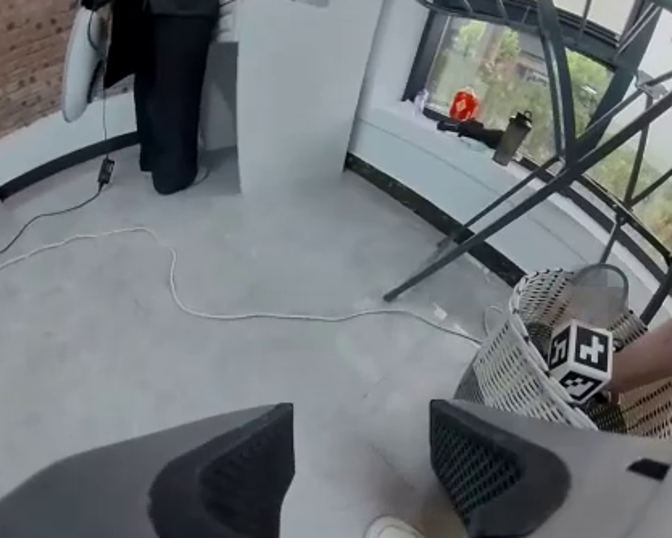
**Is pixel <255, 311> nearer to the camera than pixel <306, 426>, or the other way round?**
Pixel <306, 426> is closer to the camera.

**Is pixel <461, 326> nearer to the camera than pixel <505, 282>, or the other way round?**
Pixel <461, 326> is closer to the camera.

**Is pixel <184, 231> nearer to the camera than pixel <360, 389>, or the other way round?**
Pixel <360, 389> is closer to the camera.

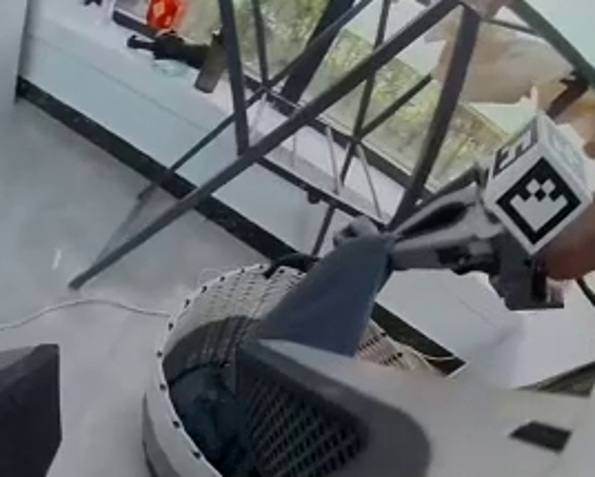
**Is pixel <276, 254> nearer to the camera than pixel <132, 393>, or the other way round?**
Pixel <132, 393> is closer to the camera.

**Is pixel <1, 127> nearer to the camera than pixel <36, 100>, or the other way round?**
Pixel <1, 127> is closer to the camera.

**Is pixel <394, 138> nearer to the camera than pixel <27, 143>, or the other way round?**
Pixel <27, 143> is closer to the camera.

